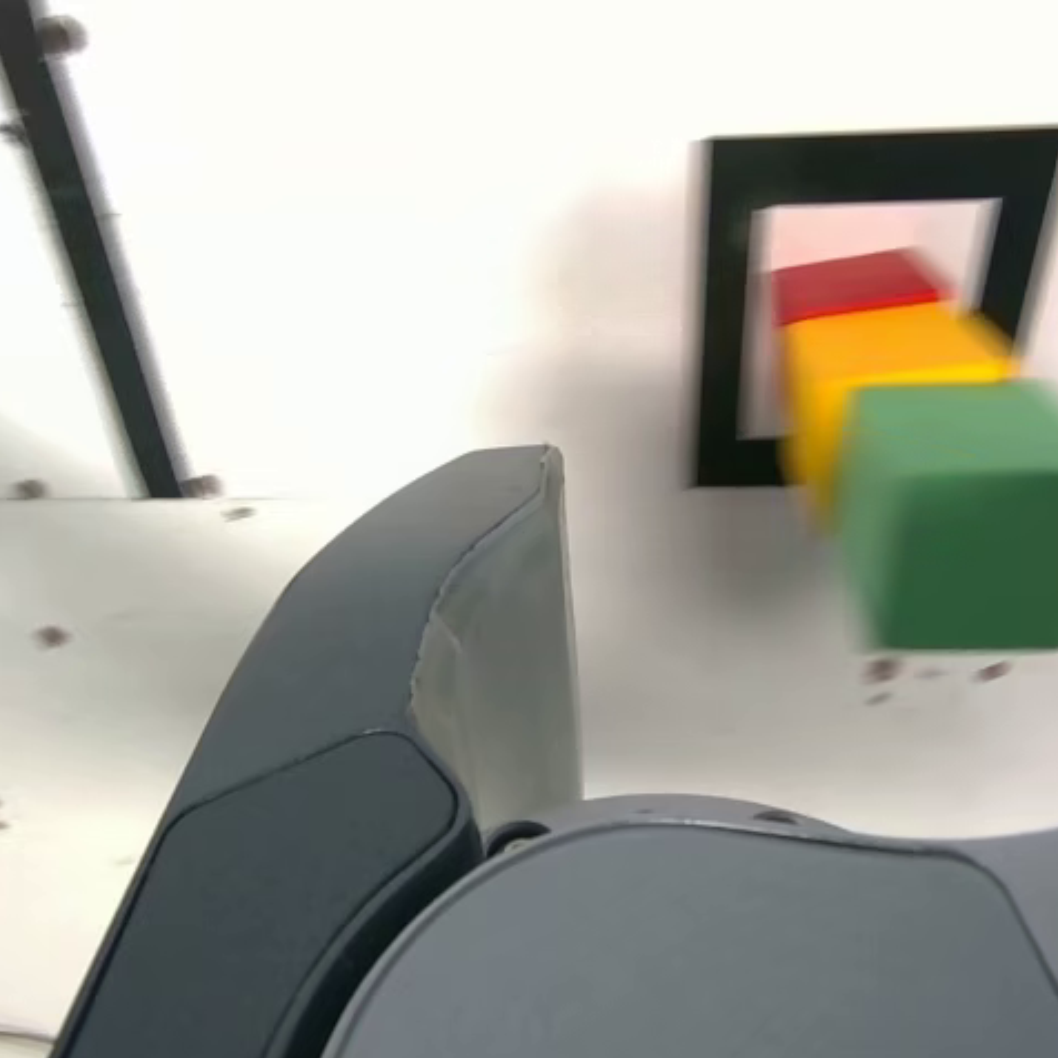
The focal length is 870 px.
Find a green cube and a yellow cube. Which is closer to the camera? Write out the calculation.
Green cube: pixel (981, 498), depth ≈ 14.6 cm
Yellow cube: pixel (925, 343), depth ≈ 19.1 cm
Comparison: 14.6 < 19.1
Closer to the camera: green cube
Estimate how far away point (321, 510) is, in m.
0.298
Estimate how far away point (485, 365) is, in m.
0.266
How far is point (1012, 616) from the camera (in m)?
0.157
